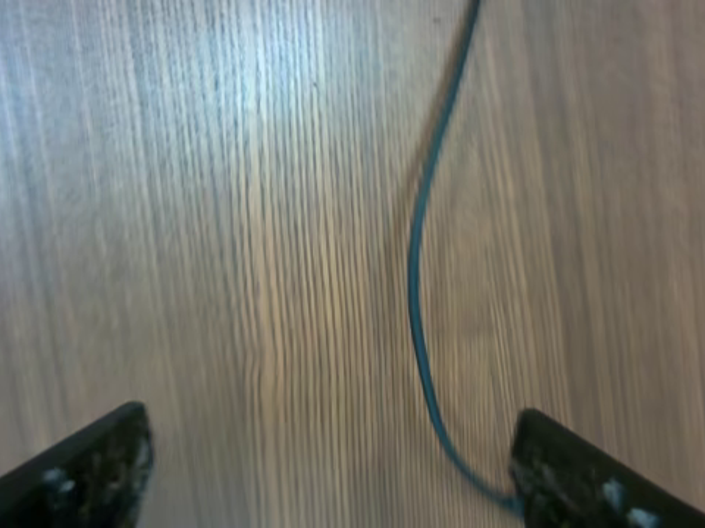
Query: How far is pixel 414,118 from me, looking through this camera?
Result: 19.2 centimetres
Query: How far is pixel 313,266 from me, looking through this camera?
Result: 18.4 centimetres
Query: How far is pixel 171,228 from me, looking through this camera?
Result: 17.2 centimetres
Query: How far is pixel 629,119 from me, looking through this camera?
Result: 21.5 centimetres
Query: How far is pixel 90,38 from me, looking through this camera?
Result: 16.5 centimetres
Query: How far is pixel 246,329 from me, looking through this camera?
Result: 17.8 centimetres
